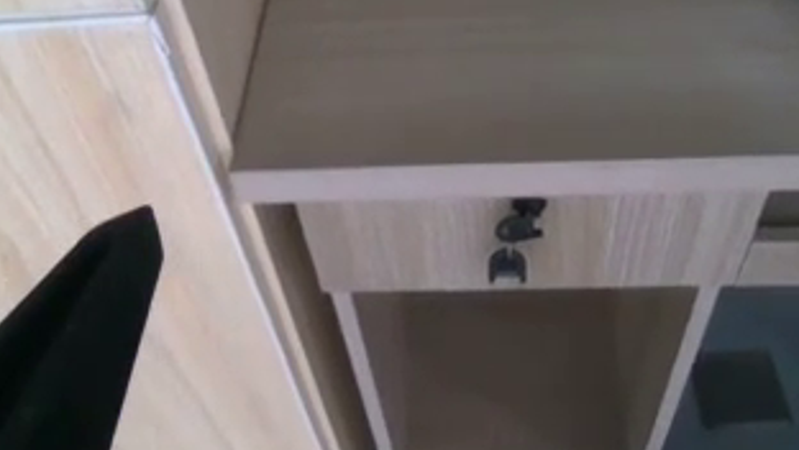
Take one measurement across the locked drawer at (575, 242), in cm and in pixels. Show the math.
True size ~ 28.3 cm
Endpoints: (311, 247), (749, 239)
Size in pixels = sqrt((749 - 311)**2 + (247 - 239)**2) = 438 px
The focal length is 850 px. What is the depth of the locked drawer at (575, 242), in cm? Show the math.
Distance = focal length * true size / size in pixels = 850 * 28.3 / 438 = 54.9 cm
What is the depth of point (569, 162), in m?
0.471
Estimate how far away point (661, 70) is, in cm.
51.0
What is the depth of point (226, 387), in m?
0.682
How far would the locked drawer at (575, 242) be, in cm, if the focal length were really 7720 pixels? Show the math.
Distance = focal length * true size / size in pixels = 7720 * 28.3 / 438 = 498.8 cm
